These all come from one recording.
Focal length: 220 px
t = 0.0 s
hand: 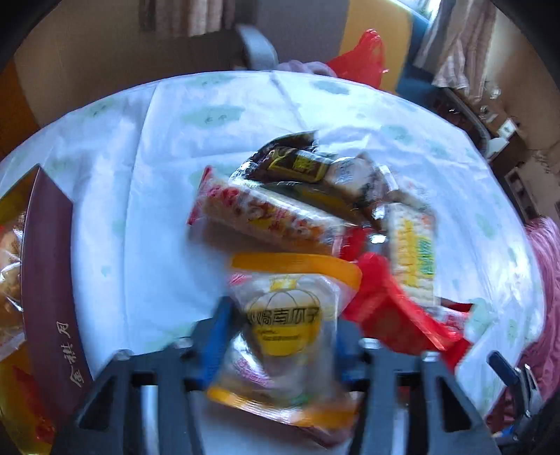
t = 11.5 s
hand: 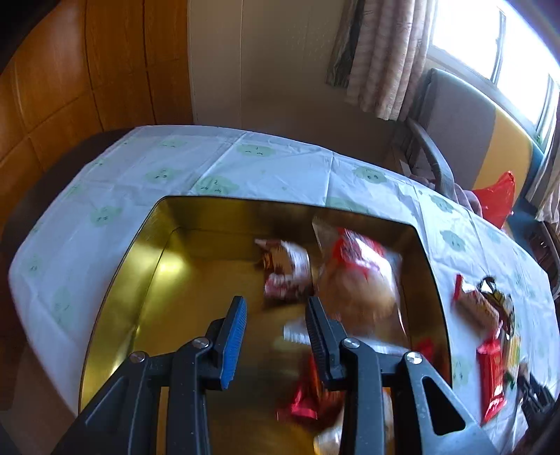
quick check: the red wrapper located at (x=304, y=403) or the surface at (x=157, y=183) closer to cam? the red wrapper located at (x=304, y=403)
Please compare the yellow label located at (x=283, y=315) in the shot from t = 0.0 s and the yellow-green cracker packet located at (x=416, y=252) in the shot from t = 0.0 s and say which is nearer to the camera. the yellow label
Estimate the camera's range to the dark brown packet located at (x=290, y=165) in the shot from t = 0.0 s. 5.7 inches
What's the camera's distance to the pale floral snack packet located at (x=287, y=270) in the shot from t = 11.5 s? 7.2 inches
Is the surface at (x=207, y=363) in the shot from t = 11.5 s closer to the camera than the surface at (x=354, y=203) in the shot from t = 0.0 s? yes
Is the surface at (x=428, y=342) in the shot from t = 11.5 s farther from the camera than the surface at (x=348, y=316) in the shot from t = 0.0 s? yes
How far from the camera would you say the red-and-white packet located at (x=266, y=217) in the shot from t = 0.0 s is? 5.0 inches
